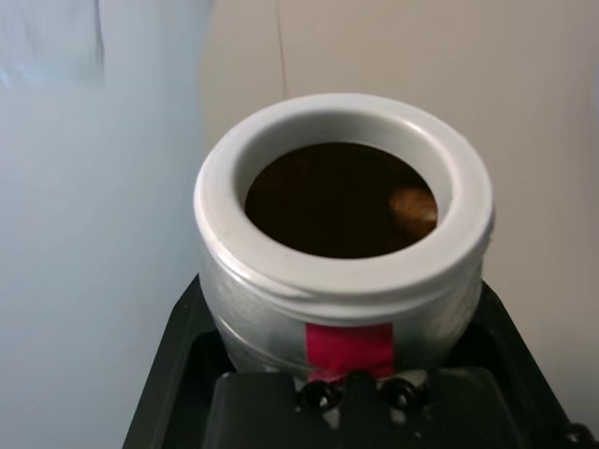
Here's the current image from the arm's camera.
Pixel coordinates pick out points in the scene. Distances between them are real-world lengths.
what is distance between pixel (226, 201) and pixel (521, 404)
6.6cm
does pixel (521, 404) exceed 20cm in distance from the camera
Return a boolean.
false
Distance of pixel (226, 201) from the lens?
6.8cm
From where the camera stands, is pixel (250, 241) or pixel (452, 15) closer?
pixel (250, 241)
